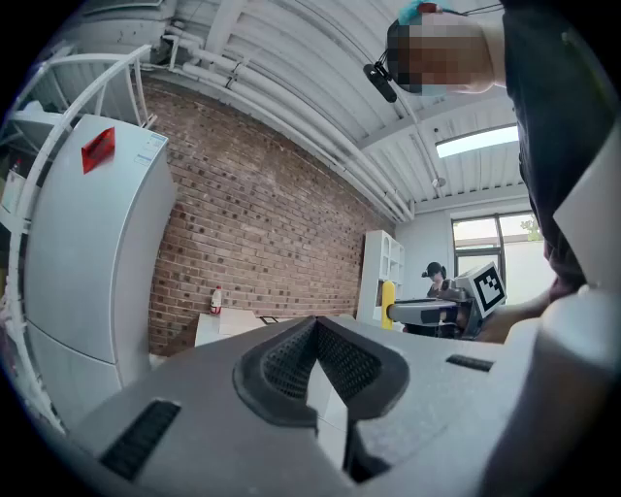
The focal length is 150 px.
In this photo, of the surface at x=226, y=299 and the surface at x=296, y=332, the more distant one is the surface at x=226, y=299.
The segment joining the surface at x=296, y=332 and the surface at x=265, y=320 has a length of 1151 mm.
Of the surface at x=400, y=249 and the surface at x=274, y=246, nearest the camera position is the surface at x=274, y=246.
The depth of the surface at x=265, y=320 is 1033 mm.
